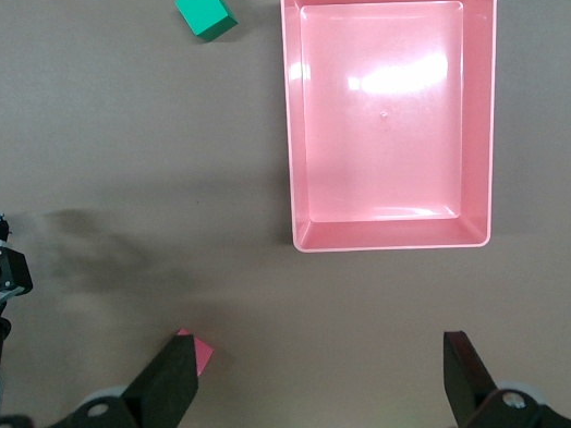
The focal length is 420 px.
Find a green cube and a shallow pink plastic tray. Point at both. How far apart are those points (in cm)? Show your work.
Green cube: at (204, 9), depth ≈ 51.3 cm
Shallow pink plastic tray: at (390, 50), depth ≈ 56.8 cm
Difference across the image ≈ 23.6 cm
Depth difference = 56.8 - 51.3 = 5.5 cm
Straight-line distance = √(difference across the image² + depth difference²) = √(23.6² + 5.5²) = 24.2 cm
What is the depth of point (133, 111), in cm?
58.3
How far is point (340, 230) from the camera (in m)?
0.575
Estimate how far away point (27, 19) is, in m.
0.561
